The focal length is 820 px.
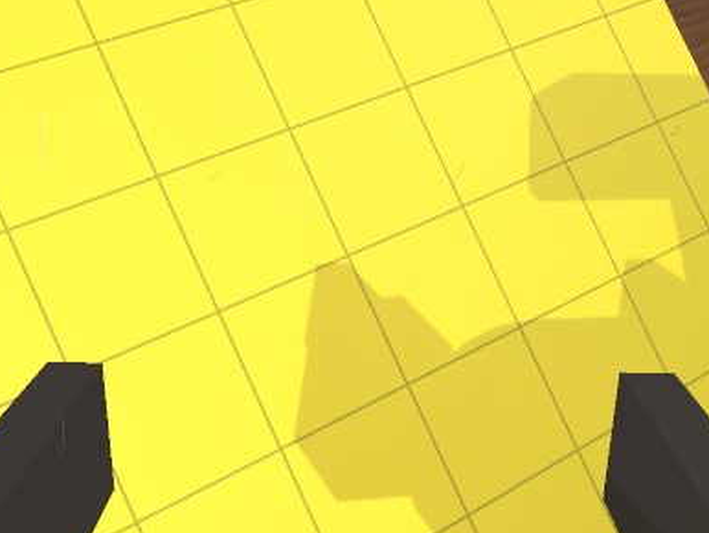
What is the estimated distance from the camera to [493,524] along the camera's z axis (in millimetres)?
217

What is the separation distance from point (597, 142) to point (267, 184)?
10.5 centimetres

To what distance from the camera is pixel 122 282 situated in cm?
20.1

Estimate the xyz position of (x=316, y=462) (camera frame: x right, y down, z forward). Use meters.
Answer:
(-0.010, 0.050, 0.207)

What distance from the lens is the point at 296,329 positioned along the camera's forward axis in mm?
212

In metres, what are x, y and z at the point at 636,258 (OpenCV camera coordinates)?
(0.086, -0.002, 0.247)

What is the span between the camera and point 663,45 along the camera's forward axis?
0.266 metres

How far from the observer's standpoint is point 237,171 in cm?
21.6

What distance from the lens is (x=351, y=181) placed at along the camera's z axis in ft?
0.736

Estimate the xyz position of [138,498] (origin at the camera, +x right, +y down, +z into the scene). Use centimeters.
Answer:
(-5.1, 5.5, 19.3)

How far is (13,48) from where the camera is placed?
20.5 cm

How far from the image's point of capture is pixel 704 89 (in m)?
0.267

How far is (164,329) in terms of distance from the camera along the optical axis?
0.202 metres
